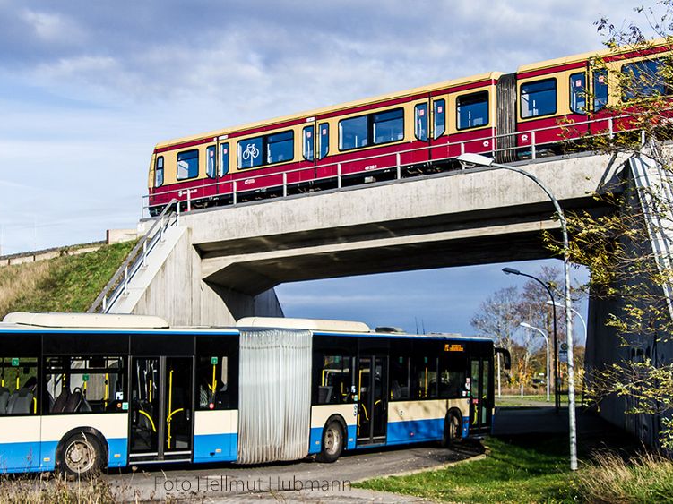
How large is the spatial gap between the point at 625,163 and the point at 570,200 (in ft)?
7.04

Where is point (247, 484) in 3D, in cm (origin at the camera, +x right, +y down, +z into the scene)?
(-161, 424, 1583)

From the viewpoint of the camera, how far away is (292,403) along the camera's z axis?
19.0 metres

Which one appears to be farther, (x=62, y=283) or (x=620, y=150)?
(x=62, y=283)

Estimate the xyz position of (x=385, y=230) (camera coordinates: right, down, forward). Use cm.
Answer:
(165, -72, 2888)

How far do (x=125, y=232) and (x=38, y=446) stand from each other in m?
22.3

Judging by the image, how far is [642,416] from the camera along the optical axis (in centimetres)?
2117

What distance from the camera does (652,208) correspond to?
13.7m

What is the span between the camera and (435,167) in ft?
98.2

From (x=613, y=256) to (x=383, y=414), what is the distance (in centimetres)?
812

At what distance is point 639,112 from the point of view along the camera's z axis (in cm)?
1422

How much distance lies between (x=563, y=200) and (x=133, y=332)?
13314 mm

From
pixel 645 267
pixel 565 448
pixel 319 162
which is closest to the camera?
pixel 645 267

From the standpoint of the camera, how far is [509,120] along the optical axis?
27.9 m

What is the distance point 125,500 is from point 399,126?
20.1 meters

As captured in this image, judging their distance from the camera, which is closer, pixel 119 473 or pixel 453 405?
pixel 119 473

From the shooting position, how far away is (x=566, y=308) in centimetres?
1809

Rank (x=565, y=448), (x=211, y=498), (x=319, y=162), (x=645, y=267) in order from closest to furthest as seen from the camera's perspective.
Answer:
(x=211, y=498)
(x=645, y=267)
(x=565, y=448)
(x=319, y=162)

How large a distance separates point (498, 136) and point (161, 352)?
13.4 meters

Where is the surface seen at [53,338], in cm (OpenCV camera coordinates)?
(-531, 163, 1646)

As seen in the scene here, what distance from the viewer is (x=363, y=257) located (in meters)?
32.1

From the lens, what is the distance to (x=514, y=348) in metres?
68.8
